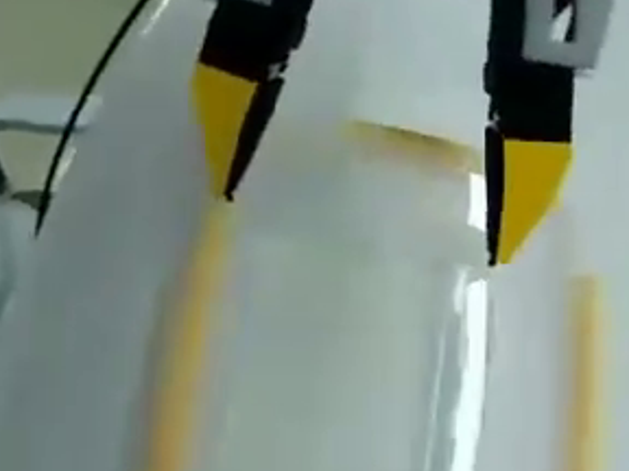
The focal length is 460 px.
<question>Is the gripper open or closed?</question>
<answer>The gripper is open.</answer>
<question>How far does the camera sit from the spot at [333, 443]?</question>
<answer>7.6 inches</answer>
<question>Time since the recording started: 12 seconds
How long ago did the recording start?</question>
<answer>12 seconds ago.</answer>
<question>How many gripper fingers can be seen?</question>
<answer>There are two gripper fingers in view.</answer>
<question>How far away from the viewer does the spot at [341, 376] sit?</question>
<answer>8.2 inches</answer>
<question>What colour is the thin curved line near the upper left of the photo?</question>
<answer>The thin curved line is black.</answer>
